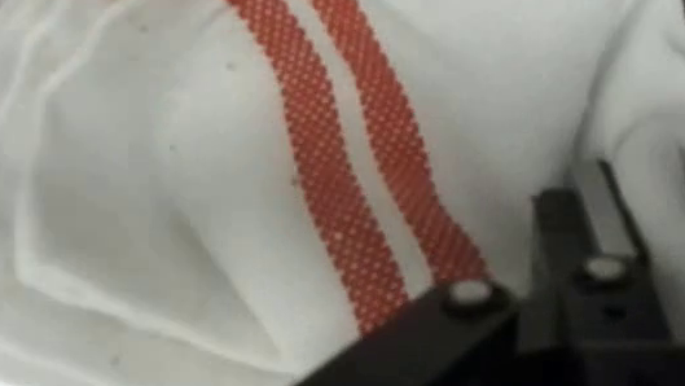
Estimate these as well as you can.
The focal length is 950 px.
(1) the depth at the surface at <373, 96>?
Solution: Roughly 0.161 metres from the viewpoint.
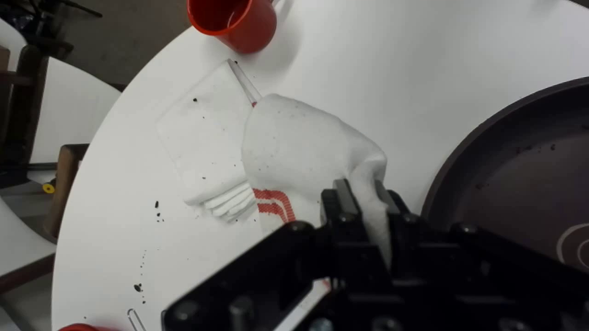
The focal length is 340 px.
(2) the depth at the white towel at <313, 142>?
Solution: Roughly 0.181 metres from the viewpoint.
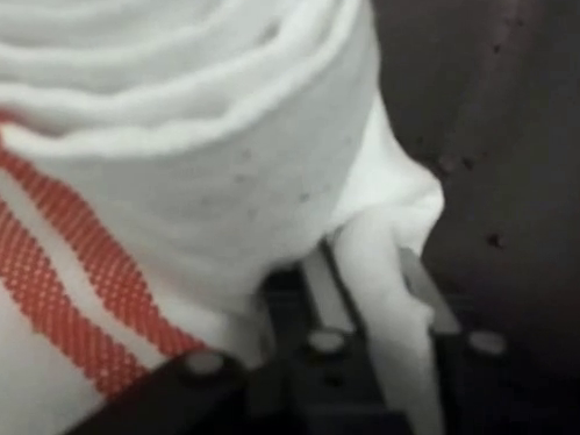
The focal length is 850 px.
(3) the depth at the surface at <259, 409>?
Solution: Roughly 0.121 metres from the viewpoint.
